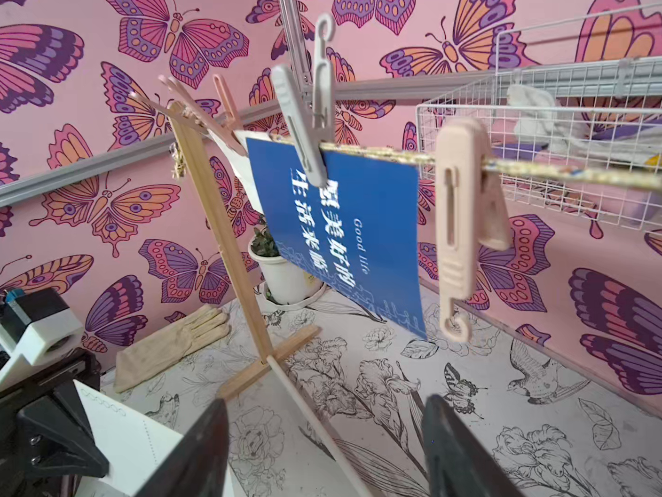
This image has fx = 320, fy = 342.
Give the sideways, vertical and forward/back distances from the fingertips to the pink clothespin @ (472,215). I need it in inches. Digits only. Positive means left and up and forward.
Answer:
[-1.9, 1.8, 1.4]
